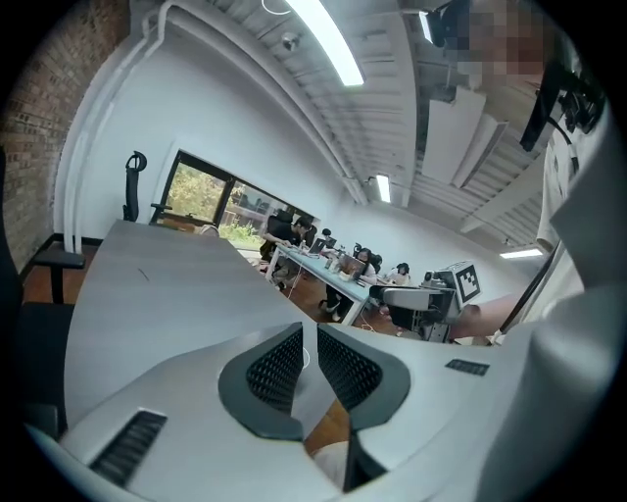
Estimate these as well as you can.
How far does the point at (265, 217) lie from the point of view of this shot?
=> 2655 mm
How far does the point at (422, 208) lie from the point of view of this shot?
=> 3239 mm
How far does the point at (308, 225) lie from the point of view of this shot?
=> 1970 mm
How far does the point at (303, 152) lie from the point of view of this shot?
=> 2393 mm
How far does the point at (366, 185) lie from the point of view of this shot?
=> 3740 mm
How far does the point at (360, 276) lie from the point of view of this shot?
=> 1580 mm
